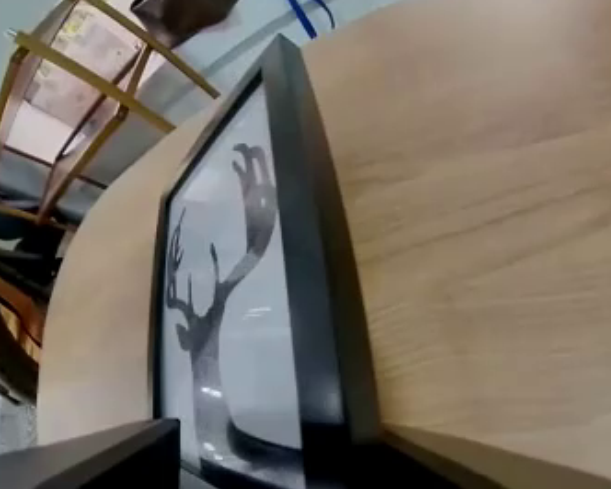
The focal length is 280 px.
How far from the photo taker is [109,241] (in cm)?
28.1

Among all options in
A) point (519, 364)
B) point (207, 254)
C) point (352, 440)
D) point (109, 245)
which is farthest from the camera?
point (109, 245)

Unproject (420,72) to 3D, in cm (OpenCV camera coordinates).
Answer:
(7.2, -10.7, 16.1)

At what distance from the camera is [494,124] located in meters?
0.13

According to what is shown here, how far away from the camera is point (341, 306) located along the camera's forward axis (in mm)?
78

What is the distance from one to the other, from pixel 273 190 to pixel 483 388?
0.11 meters

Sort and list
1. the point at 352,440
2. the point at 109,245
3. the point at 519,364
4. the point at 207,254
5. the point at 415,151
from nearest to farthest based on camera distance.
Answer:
1. the point at 352,440
2. the point at 519,364
3. the point at 207,254
4. the point at 415,151
5. the point at 109,245

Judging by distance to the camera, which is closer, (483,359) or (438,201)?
(483,359)

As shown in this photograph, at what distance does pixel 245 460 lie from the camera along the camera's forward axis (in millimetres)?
84

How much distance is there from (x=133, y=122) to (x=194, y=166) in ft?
2.81

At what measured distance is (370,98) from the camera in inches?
6.73

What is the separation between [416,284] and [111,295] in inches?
10.82

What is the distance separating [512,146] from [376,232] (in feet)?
0.26

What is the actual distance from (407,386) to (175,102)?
0.95 metres

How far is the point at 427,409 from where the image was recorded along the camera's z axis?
9.7 centimetres

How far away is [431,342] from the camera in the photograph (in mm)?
107

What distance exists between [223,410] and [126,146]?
1024 millimetres

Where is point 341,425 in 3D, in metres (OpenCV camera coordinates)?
(0.010, 0.046, 0.062)

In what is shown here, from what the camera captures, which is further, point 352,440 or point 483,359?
point 483,359

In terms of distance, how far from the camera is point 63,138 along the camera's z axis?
0.79 meters

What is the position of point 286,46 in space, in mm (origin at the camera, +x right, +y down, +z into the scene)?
(-7, -96, 125)

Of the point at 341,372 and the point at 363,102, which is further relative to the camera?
the point at 363,102

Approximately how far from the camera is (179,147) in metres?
0.26
